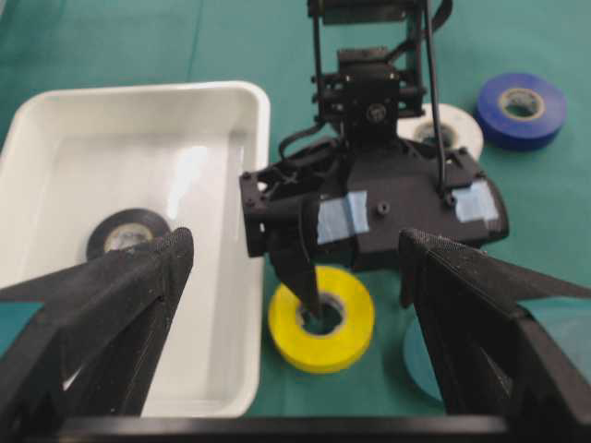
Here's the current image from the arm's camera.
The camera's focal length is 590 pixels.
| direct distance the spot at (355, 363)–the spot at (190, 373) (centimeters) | 11.7 |
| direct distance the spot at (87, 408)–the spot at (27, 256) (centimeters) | 39.8 |
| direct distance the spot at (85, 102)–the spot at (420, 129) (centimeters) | 29.5 |
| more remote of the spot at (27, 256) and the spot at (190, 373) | spot at (27, 256) |
